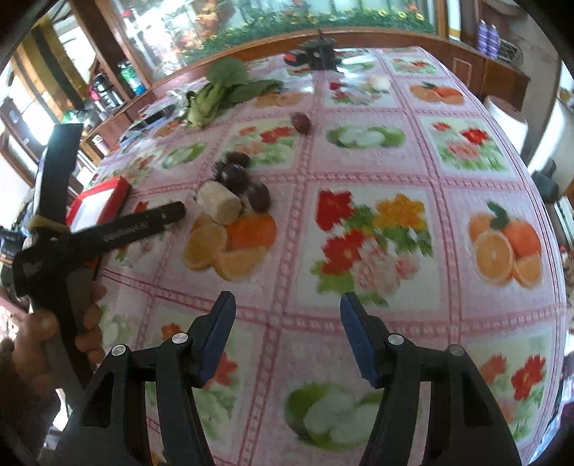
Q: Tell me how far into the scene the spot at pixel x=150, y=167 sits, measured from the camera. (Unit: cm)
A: Estimated at 29.2 cm.
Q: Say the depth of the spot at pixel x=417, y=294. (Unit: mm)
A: Approximately 122 mm.
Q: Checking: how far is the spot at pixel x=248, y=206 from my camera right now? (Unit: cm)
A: It's roughly 19.3 cm from the lens.
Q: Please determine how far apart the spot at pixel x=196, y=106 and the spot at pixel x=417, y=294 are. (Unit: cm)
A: About 37.0 cm, straight-line.
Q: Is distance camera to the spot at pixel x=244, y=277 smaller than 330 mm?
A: yes
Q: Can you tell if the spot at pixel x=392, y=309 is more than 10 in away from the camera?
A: no
